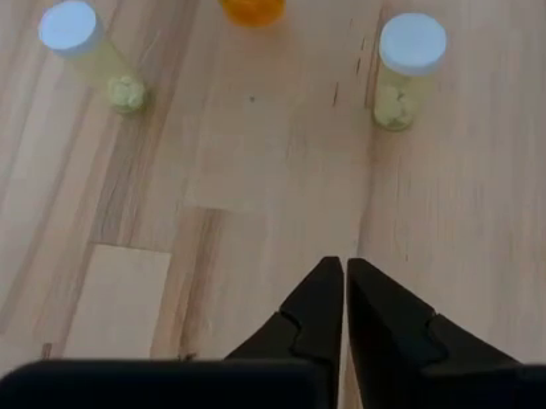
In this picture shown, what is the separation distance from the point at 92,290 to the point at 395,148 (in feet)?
0.56

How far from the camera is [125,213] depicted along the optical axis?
23.3 centimetres

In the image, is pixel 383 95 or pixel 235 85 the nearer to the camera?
pixel 383 95

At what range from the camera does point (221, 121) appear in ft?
0.79

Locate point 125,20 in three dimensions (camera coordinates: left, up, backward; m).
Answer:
(0.089, 0.112, -0.270)

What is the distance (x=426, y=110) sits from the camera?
22.6 cm

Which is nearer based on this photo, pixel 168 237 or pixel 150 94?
pixel 168 237

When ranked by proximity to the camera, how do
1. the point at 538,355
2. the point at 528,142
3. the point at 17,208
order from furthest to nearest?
1. the point at 17,208
2. the point at 528,142
3. the point at 538,355

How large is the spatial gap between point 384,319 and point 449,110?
0.18 metres

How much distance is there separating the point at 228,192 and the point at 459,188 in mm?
119

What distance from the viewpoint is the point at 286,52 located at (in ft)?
0.81

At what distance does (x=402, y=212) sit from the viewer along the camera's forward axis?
21.3 centimetres

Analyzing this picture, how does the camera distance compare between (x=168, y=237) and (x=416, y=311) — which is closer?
(x=416, y=311)

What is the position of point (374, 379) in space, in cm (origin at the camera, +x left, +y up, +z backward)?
(-1.9, -3.3, -7.9)

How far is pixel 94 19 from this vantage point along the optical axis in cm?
19.5

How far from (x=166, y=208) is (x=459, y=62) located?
17.9cm

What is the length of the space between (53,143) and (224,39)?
4.49 inches

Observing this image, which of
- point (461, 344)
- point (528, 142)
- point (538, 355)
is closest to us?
point (461, 344)

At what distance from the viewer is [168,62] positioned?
257mm

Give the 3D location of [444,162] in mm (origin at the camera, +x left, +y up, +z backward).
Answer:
(-90, 22, -217)

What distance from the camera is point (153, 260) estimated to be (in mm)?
224

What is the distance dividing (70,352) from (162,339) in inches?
1.80

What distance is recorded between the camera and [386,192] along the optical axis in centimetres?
21.7
